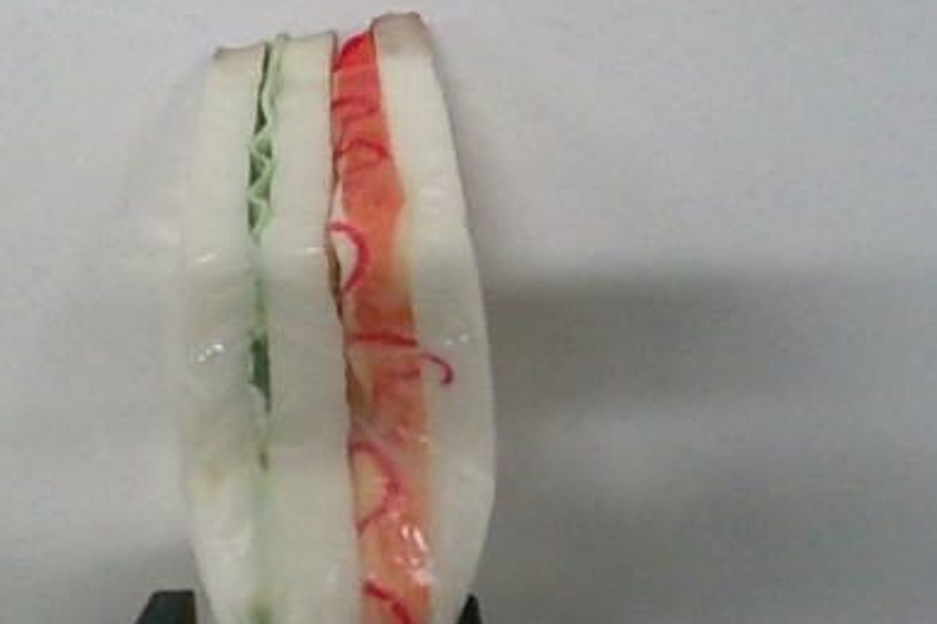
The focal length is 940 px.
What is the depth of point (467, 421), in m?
0.14
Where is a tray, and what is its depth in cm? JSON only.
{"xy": [816, 35], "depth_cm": 20.3}
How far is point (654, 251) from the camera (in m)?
0.21
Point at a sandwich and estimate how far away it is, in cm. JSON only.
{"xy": [333, 375], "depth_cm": 14.4}
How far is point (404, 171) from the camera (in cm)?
15.9
